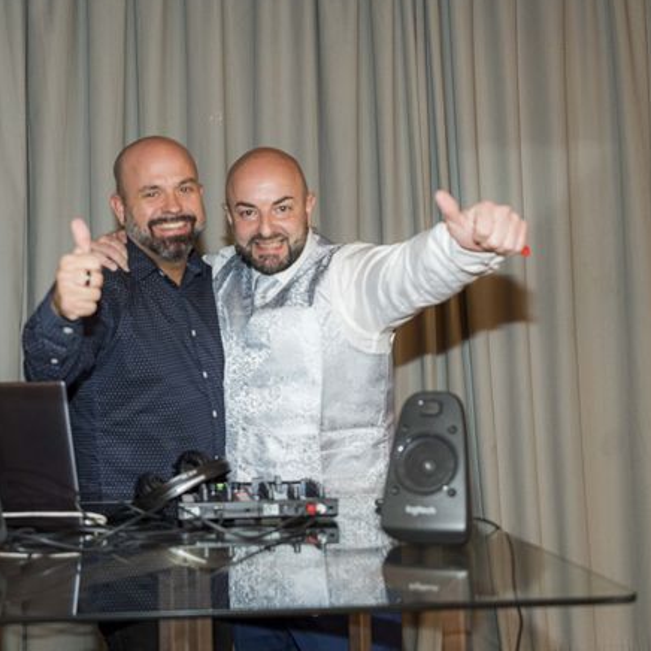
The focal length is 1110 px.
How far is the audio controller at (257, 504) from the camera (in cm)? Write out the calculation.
Edges: (177, 508), (338, 501)
Real size ~ 25.5 cm
Size in pixels = sqrt((338 - 177)**2 + (508 - 501)**2) = 161 px
Distance = focal length * real size / size in pixels = 1110 * 25.5 / 161 = 175.8 cm
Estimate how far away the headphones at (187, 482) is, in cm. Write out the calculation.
Edges: (133, 505), (223, 459)
Real size ~ 16.3 cm
Size in pixels = sqrt((223 - 133)**2 + (505 - 459)**2) = 101 px
Distance = focal length * real size / size in pixels = 1110 * 16.3 / 101 = 179.1 cm
